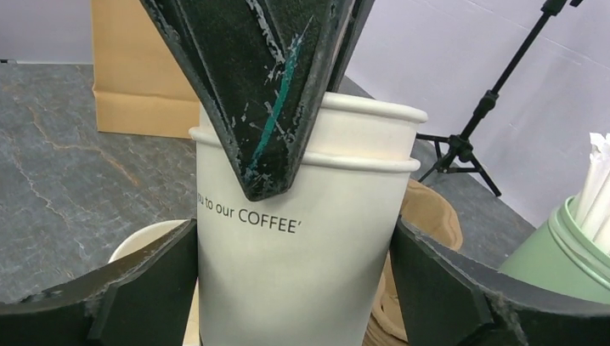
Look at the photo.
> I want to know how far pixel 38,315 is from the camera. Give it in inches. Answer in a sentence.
In camera coordinates, pixel 38,315 has a depth of 2.2 in.
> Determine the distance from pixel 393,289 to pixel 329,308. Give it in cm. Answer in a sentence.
Pixel 329,308 lies at a distance from pixel 393,289 of about 23.5 cm.
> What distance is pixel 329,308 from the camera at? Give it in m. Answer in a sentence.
The distance between the lens and pixel 329,308 is 0.118 m.
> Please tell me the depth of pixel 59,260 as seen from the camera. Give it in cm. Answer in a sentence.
In camera coordinates, pixel 59,260 has a depth of 30.8 cm.
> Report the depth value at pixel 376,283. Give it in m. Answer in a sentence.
In this image, the depth of pixel 376,283 is roughly 0.133 m.
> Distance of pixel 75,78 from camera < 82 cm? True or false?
True
